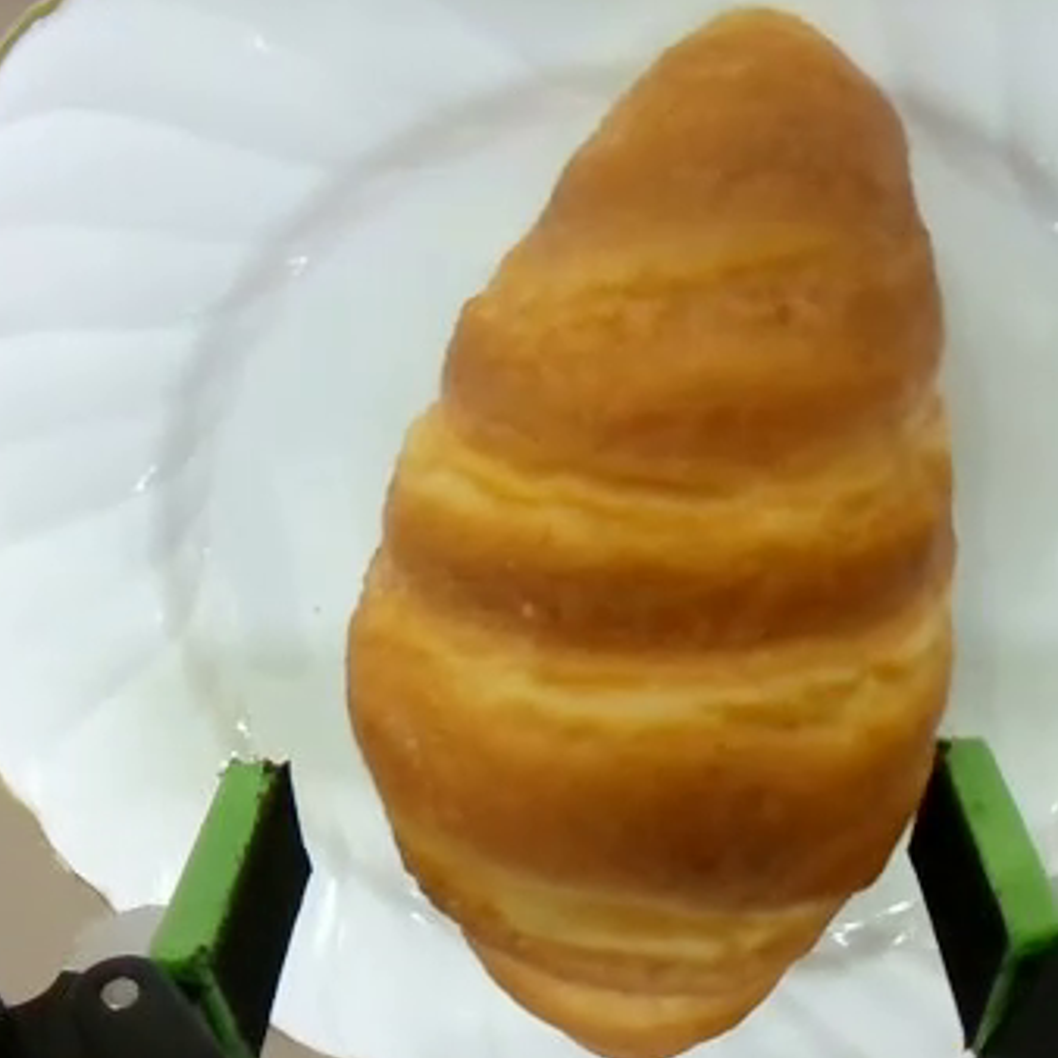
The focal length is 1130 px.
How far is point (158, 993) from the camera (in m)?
0.093
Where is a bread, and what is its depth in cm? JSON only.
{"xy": [662, 527], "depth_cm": 10.4}
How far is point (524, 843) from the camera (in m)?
0.112
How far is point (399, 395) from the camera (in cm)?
13.6
